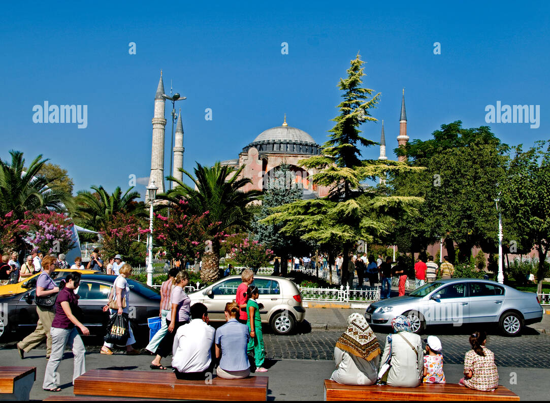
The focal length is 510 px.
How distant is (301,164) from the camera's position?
19.4 metres

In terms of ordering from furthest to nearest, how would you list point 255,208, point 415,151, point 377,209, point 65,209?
1. point 415,151
2. point 65,209
3. point 255,208
4. point 377,209

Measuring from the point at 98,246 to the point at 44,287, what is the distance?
24.0 metres

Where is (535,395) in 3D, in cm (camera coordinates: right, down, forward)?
(371, 276, 715)

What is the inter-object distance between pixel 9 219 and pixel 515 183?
852 inches

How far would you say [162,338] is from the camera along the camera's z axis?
836 cm

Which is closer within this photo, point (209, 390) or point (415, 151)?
point (209, 390)

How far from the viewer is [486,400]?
511 cm

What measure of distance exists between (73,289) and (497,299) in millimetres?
10120

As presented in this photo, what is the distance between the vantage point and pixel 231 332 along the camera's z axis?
629cm

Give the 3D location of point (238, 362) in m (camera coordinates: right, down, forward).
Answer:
(-0.44, 1.95, 6.13)

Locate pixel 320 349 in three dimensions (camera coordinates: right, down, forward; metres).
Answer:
(0.96, 3.10, 10.60)

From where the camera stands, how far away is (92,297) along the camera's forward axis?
1073 centimetres

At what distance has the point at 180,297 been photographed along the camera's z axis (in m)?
8.17

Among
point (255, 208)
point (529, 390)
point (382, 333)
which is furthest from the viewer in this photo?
point (255, 208)

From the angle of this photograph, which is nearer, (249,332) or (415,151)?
(249,332)

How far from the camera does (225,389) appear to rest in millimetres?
5050

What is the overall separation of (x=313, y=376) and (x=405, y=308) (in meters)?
4.82

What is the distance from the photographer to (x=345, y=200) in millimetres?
19480

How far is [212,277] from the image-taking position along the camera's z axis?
69.5 feet

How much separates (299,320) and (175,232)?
9952mm

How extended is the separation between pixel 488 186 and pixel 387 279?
568 inches

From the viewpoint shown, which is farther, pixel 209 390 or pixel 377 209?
pixel 377 209
